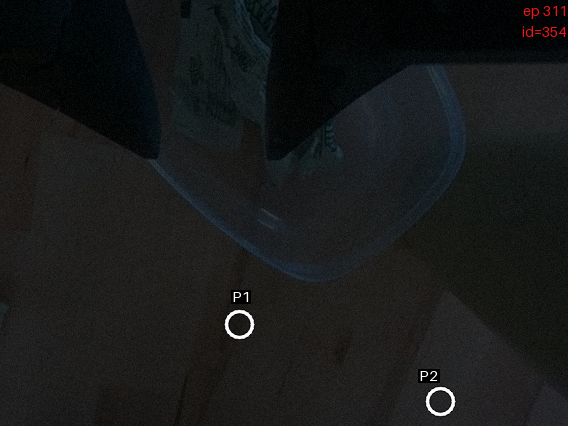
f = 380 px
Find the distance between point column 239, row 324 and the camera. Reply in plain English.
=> Point column 239, row 324 has a depth from the camera of 20.4 cm.
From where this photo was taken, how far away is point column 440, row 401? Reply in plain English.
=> Point column 440, row 401 lies at roughly 25.0 cm from the camera.
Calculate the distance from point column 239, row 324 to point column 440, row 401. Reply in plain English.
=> Point column 440, row 401 lies at a distance from point column 239, row 324 of about 14.2 cm.
